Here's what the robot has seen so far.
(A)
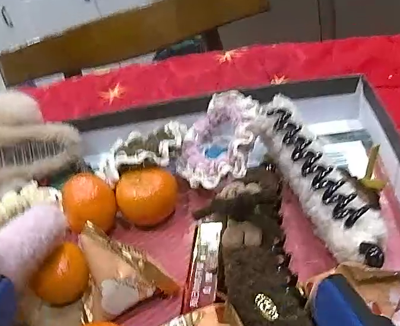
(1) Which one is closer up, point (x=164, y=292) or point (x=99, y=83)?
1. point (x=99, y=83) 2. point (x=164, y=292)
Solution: 2
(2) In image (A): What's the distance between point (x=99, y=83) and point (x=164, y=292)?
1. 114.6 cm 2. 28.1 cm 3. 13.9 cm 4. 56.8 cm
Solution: 2
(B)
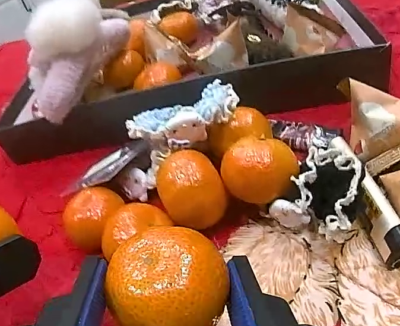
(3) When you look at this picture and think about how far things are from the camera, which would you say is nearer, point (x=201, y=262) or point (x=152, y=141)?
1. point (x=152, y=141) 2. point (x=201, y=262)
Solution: 2
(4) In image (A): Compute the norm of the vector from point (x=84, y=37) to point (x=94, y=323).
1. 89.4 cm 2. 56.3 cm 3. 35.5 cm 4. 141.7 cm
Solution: 2
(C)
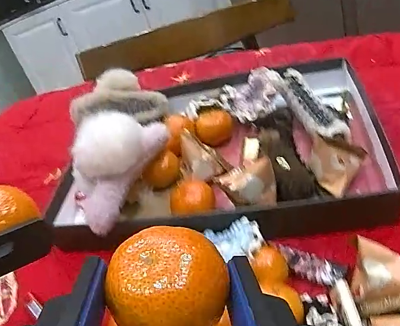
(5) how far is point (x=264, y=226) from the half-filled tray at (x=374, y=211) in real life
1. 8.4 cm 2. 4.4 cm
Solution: 1
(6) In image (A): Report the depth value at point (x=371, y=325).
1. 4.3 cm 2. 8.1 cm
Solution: 2
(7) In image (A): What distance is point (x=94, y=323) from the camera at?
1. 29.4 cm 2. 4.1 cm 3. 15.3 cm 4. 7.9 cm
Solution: 3
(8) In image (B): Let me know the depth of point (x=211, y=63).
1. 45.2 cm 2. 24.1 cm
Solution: 2
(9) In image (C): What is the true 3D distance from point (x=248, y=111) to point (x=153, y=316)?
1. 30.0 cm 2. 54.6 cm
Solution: 1
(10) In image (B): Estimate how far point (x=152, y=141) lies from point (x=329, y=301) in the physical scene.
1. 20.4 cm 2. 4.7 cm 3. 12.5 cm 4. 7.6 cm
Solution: 3
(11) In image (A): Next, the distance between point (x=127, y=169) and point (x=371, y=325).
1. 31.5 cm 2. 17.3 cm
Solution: 2
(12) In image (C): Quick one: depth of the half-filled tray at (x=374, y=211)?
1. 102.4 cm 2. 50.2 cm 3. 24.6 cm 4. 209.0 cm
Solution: 3
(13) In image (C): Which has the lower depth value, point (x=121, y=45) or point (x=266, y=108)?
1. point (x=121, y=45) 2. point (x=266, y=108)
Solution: 2
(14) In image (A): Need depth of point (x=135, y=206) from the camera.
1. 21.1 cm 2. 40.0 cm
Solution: 1
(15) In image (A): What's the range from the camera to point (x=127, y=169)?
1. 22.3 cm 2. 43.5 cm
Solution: 1
